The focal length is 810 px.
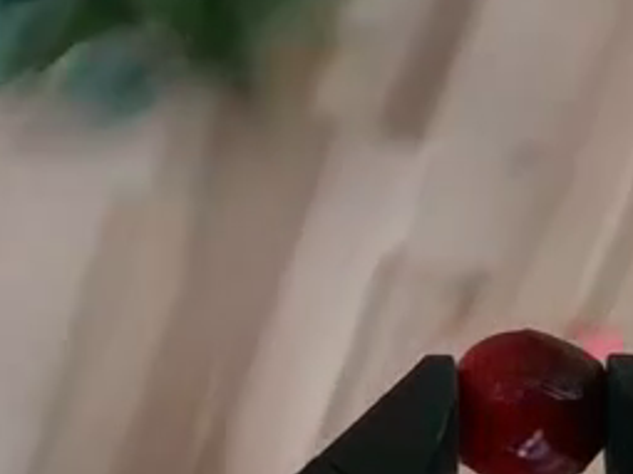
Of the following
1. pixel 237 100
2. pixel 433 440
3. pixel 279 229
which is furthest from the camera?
pixel 279 229

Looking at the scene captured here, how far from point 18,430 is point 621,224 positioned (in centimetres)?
26.0

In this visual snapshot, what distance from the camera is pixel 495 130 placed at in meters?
0.32

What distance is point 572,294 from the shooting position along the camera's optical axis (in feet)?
1.11

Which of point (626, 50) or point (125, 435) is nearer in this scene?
point (626, 50)

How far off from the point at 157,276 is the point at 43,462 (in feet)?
0.30

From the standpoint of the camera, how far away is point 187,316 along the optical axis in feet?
1.09

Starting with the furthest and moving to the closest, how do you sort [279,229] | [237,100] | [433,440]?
1. [279,229]
2. [237,100]
3. [433,440]

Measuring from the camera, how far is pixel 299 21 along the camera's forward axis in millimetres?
295

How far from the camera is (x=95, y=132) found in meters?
0.30

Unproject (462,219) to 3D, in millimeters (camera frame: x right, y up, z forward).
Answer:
(61, 7, 328)

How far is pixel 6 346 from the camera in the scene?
333mm

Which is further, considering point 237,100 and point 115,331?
point 115,331

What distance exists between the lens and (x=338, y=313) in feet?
1.10

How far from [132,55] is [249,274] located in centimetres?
9.4

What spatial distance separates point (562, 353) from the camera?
0.10 m

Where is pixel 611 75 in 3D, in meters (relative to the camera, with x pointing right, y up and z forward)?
(0.119, 0.066, 0.312)

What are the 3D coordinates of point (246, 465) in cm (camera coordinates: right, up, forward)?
(-2.8, -9.8, 35.4)

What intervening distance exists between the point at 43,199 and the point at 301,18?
111 millimetres

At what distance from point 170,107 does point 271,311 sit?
0.09 meters

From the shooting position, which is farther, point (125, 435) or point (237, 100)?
point (125, 435)

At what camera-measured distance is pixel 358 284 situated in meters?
0.33

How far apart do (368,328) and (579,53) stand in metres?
0.14
